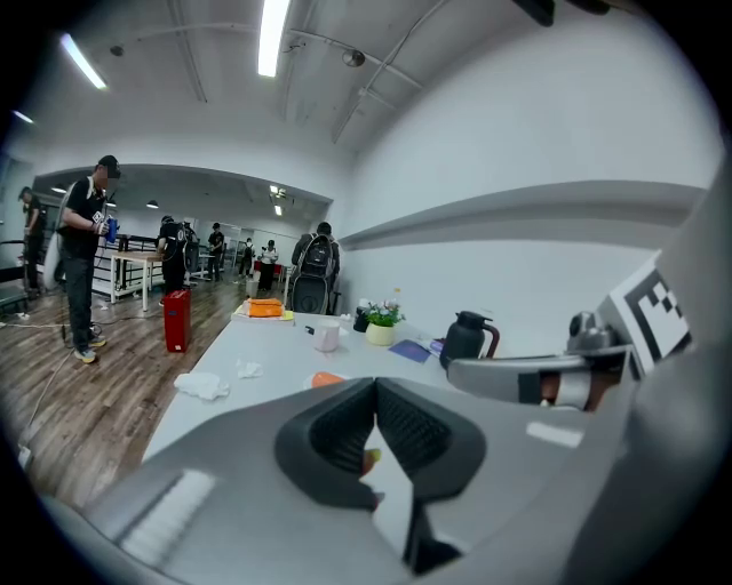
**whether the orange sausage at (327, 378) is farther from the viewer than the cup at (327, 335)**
No

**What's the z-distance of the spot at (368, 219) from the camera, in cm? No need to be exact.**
Maybe 165 centimetres.

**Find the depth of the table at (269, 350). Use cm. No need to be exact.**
Somewhere near 46 centimetres.

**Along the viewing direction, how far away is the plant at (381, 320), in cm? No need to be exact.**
About 71 centimetres.

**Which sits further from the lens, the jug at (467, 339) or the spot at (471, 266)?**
The spot at (471, 266), I'd say.

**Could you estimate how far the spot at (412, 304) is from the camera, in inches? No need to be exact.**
46 inches.

